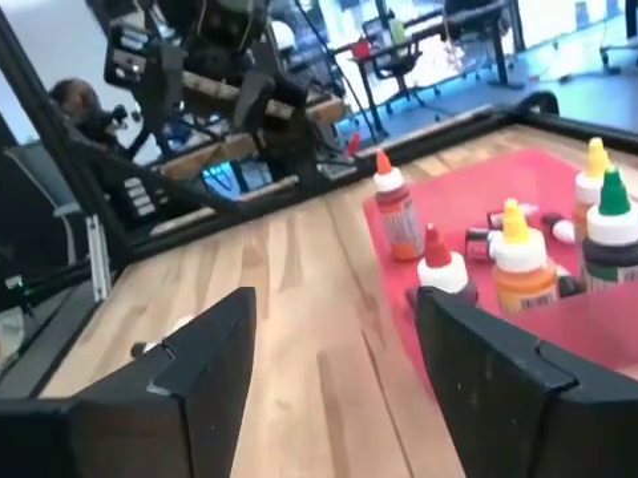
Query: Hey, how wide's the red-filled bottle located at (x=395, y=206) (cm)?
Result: ~3.3 cm.
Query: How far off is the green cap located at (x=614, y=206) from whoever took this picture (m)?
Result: ~0.233 m.
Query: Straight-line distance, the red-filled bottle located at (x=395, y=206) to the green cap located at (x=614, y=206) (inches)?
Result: ~8.4 in.
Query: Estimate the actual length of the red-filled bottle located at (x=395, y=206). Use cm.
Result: ~11.7 cm.
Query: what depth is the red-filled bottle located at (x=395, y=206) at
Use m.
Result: ~0.431 m.
